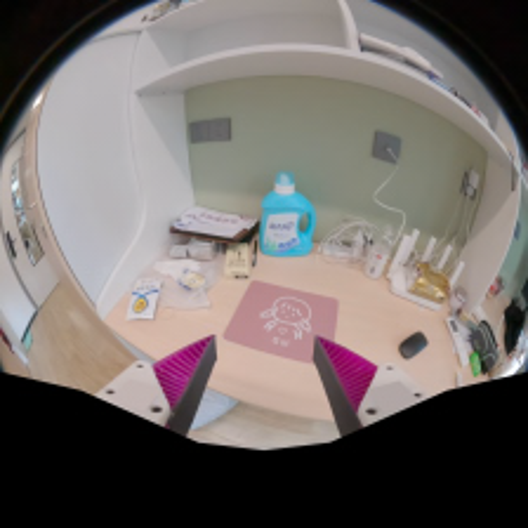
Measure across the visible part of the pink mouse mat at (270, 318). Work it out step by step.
Real span ≈ 26.2 cm
Opposite edges: (235, 309), (334, 334)
Span in pixels = √((334 - 235)² + (334 - 309)²) = 102 px
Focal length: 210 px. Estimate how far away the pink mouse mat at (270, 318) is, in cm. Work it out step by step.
Distance from the camera = focal length · real span / span in pixels = 210 · 26.2 / 102 = 53.9 cm
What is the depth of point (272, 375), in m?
0.397
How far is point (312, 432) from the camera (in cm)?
79.8
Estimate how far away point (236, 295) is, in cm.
57.2
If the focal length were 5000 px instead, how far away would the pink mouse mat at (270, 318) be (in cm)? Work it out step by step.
Distance from the camera = focal length · real span / span in pixels = 5000 · 26.2 / 102 = 1284.3 cm
